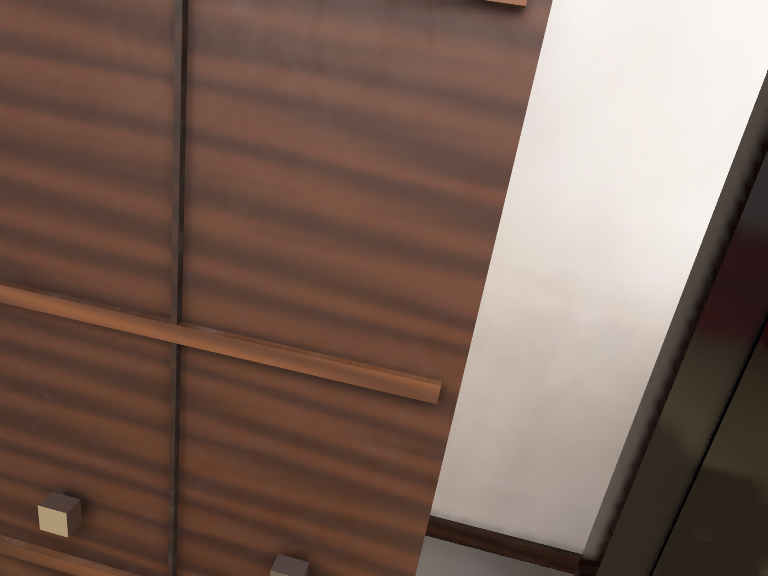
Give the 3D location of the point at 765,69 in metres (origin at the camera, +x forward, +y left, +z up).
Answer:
(0.911, -0.661, 0.379)

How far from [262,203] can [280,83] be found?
0.370 feet

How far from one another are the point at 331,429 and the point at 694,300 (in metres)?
0.422

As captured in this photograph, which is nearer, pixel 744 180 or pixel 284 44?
pixel 284 44

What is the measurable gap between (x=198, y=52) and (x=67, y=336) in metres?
0.362

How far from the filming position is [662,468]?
2.017ft

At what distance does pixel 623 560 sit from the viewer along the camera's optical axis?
66.6 cm

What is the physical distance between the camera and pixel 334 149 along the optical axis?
1.595ft

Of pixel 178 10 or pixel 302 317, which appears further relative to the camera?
pixel 302 317

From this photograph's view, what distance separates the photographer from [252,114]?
0.489 metres

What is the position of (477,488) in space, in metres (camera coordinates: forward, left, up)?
(1.296, -0.231, -0.495)

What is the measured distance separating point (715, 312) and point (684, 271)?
22.05 inches

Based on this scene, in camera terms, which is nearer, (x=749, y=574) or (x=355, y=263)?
(x=355, y=263)

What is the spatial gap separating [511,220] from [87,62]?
79.0 centimetres

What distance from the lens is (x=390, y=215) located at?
0.497 m

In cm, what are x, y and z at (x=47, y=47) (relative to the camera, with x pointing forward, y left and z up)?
(50.3, 32.2, 23.0)

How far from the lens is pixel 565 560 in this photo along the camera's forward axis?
1.295m

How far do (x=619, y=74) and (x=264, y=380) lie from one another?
32.67 inches

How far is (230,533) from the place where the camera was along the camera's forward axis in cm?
66.8

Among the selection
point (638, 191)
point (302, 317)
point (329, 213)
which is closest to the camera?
point (329, 213)

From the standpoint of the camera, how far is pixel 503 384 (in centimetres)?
119.3

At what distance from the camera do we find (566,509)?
1.271 m

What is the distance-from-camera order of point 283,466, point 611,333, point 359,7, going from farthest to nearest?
point 611,333 → point 283,466 → point 359,7
